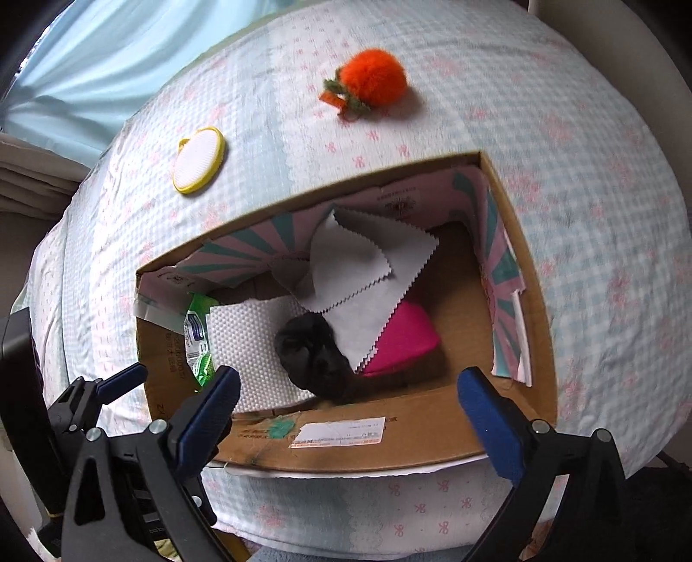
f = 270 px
**What is the distance between the point at (147, 135) and the orange pompom at (374, 82), measured point to point?**
~54.0 cm

**What is the distance between the point at (466, 194) and the point at (260, 139), measured point to point?**
~26.8 cm

**What is the distance between the point at (238, 113) and the point at (370, 77), measured point to point?**
~22.0 cm

**What is the distance between the point at (221, 127) and the point at (239, 100), measured point to point?**
~5.7 cm

**Which one's further back, the point at (466, 194) or the orange pompom at (374, 82)?**
The orange pompom at (374, 82)

